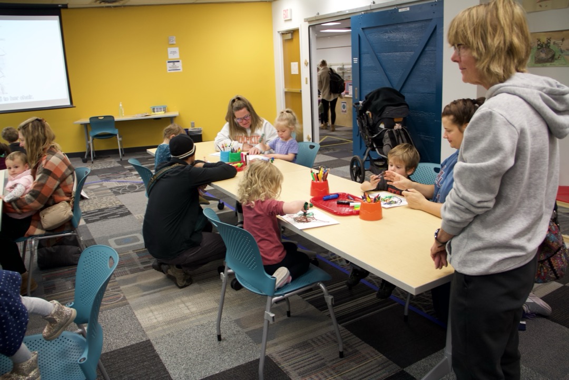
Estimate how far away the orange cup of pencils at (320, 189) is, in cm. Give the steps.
Opposite edges: (310, 188), (329, 188)
True size ≈ 11.2 cm
Size in pixels = 329 - 310 = 19 px
Focal length ≈ 470 px
Distance = focal length * true size / size in pixels = 470 * 11.2 / 19 = 277.1 cm
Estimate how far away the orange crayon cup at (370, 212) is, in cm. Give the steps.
Opposite edges: (359, 211), (382, 211)
True size ≈ 11.5 cm
Size in pixels = 382 - 359 = 23 px
Distance = focal length * true size / size in pixels = 470 * 11.5 / 23 = 235.0 cm
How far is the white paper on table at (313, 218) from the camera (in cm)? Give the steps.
Opposite edges: (281, 217), (338, 223)
True size ≈ 29.6 cm
Size in pixels = sqrt((338 - 281)^2 + (223 - 217)^2) = 57 px
Distance = focal length * true size / size in pixels = 470 * 29.6 / 57 = 244.1 cm
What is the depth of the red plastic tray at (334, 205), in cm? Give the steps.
Opposite edges: (310, 200), (361, 200)
True size ≈ 28.4 cm
Size in pixels = 361 - 310 = 51 px
Distance = focal length * true size / size in pixels = 470 * 28.4 / 51 = 261.7 cm
